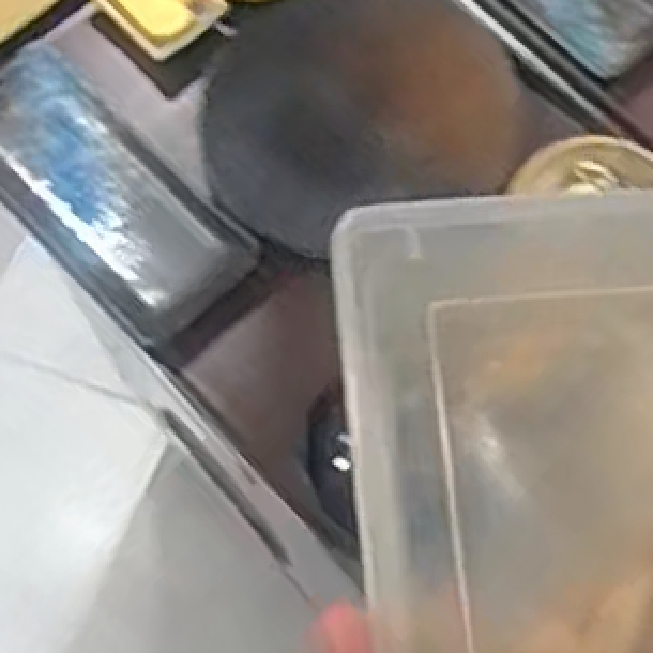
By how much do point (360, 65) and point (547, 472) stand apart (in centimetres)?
45.9

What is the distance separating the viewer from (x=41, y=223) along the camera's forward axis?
0.766 m

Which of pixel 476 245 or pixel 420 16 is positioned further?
pixel 420 16

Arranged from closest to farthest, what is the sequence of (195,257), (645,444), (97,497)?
(645,444), (195,257), (97,497)

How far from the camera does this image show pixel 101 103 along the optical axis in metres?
0.781

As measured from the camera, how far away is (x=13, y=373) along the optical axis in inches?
62.09

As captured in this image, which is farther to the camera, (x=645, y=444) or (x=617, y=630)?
(x=645, y=444)

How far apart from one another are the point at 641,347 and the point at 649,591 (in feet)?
0.254

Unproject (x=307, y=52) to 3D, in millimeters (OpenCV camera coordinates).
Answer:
(-13, -177, 794)

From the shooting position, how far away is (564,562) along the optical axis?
385mm

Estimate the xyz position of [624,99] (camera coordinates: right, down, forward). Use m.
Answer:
(0.190, -0.144, 0.781)

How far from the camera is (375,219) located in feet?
1.109

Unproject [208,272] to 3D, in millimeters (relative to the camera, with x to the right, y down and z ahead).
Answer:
(-69, -32, 733)

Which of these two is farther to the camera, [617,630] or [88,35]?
[88,35]

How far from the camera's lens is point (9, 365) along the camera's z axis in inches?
62.18

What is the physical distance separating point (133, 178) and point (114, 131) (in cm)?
3.5

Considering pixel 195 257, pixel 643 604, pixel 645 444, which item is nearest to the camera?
pixel 643 604

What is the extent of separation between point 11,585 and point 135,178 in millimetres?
939

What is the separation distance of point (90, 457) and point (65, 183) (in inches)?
34.76

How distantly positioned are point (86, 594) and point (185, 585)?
162 millimetres

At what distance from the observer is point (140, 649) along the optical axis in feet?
4.985

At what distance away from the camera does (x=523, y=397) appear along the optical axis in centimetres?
38.4

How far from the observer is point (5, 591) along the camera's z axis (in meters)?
1.578
